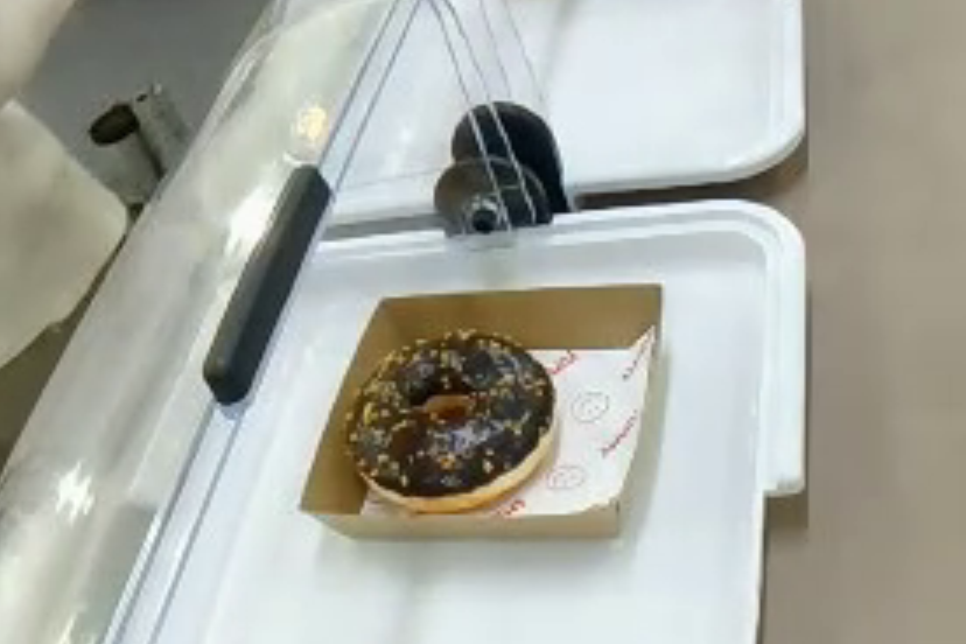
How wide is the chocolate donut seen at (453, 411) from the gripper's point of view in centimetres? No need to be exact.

9 cm.

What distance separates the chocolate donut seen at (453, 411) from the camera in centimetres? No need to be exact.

55 cm.

